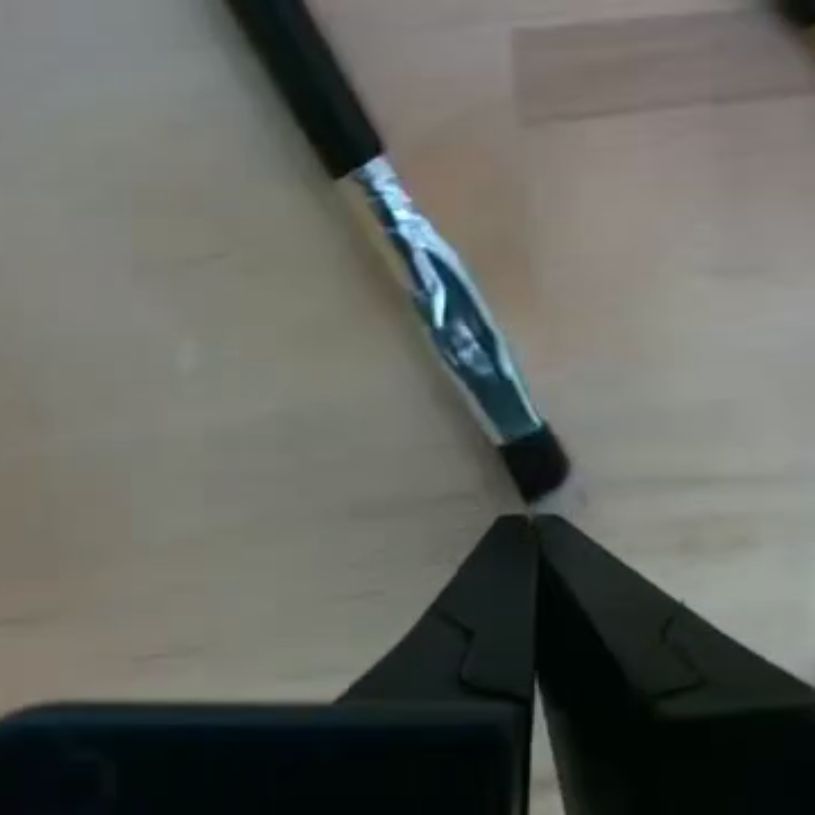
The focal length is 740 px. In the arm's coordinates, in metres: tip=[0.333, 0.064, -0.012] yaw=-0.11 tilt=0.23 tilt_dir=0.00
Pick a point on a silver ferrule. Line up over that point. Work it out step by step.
Silver ferrule: at (453, 315)
Where the gripper would land: (526, 534)
Gap right in the picture ≈ -0.011 m
Gap up in the picture ≈ 0.034 m
Picture right, in the arm's axes = (cos(yaw), sin(yaw)) = (cos(-0.11), sin(-0.11)) = (0.994, -0.110)
Picture up, in the arm's axes = (-sin(yaw), cos(yaw)) = (0.110, 0.994)
Move = gap right · picture right + gap up · picture up = -0.011 · (0.994, -0.110) + 0.034 · (0.110, 0.994) = (-0.007, 0.035) m
New position = tip + move = (0.333, 0.064) + (-0.007, 0.035) = (0.326, 0.099) m
Length of the move = √((-0.007)² + 0.035²) = 0.036 m
Already lined up (within 0.02 m)? 0.036 ≥ 0.02, so no
